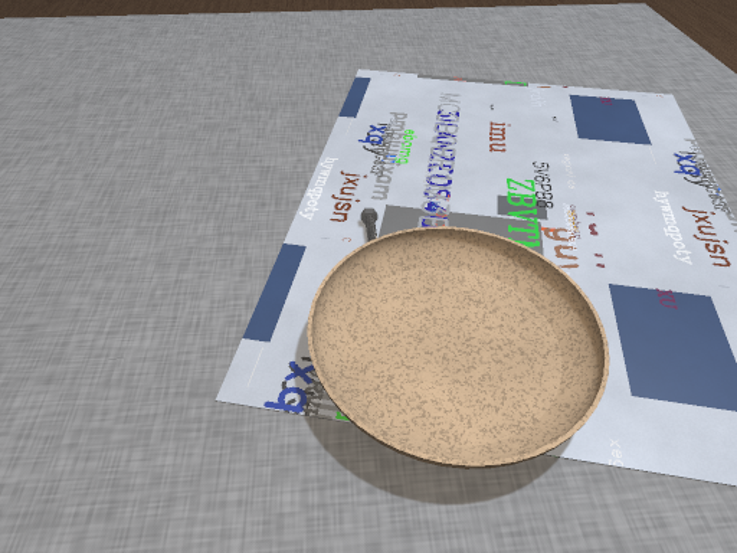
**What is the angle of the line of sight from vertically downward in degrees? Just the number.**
44

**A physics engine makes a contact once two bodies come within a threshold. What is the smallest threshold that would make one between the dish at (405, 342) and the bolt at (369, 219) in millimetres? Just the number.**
10

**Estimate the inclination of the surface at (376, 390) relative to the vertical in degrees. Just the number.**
90

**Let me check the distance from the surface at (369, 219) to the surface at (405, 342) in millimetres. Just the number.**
77

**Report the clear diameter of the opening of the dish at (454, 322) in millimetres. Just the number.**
111

